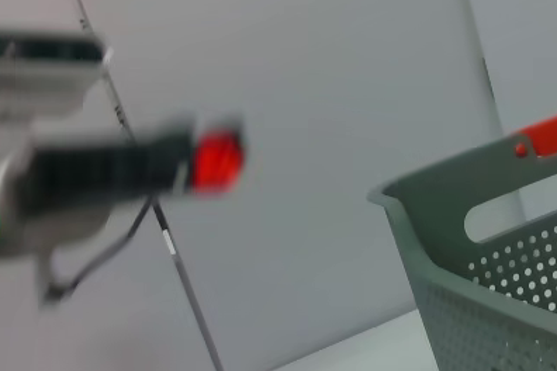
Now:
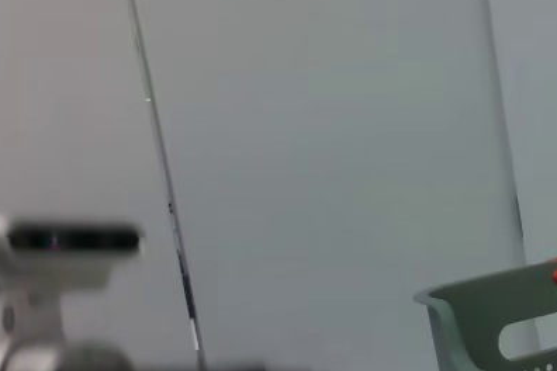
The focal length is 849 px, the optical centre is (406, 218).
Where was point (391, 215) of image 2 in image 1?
[355, 98]
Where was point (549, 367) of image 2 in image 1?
[520, 244]
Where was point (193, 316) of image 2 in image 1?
[165, 228]
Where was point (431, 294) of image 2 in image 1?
[384, 191]
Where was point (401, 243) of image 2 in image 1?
[369, 126]
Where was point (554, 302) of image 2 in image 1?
[519, 178]
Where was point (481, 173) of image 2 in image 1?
[444, 41]
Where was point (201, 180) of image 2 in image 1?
[149, 87]
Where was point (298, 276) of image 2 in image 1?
[267, 173]
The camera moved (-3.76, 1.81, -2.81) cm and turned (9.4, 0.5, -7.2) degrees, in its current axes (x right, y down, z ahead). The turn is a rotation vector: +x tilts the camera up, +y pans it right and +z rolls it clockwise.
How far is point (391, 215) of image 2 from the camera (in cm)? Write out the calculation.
Match in image 1: (355, 98)
Lens distortion: small
Without the rotation = (355, 98) rotated by (-9.4, -0.5, 7.2) degrees = (355, 232)
Shift in x = 355 − 391 = -36 px
Pixels from centre = 355 − 406 = -51 px
Depth = (focal length × move right − pixels from centre × move ahead) / shift = (849 × (-3.76) − (-51) × (-2.81)) / (-36) = (-3192.24 − 143.31) / (-36) = -3335.55 / (-36) = 92.7 cm
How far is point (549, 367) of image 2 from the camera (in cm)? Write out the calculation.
Match in image 1: (520, 244)
Lens distortion: small
Without the rotation = (520, 244) rotated by (-9.4, -0.5, 7.2) degrees = (502, 399)
Shift in x = 502 − 549 = -47 px
Pixels from centre = 502 − 406 = 96 px
Depth = (focal length × move right − pixels from centre × move ahead) / shift = (849 × (-3.76) − 96 × (-2.81)) / (-47) = (-3192.24 − (-269.76)) / (-47) = -2922.48 / (-47) = 62.2 cm
